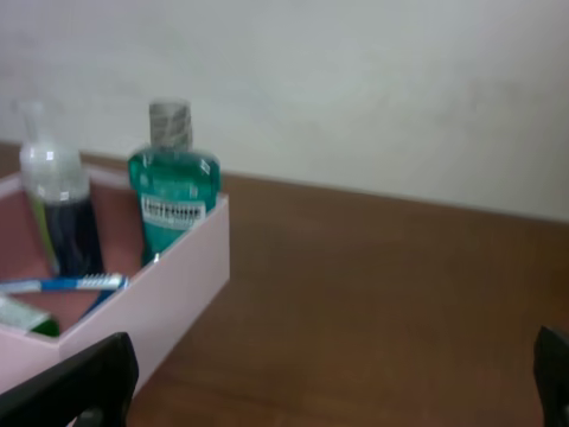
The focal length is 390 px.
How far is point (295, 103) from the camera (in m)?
0.584
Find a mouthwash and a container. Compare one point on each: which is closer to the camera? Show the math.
Mouthwash: pixel (173, 189), depth ≈ 32.1 cm
Container: pixel (171, 285), depth ≈ 28.7 cm
Depths: 28.7 < 32.1
Answer: container
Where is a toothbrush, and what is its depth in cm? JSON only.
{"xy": [58, 285], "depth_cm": 34.3}
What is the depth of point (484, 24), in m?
0.504
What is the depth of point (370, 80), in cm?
55.5
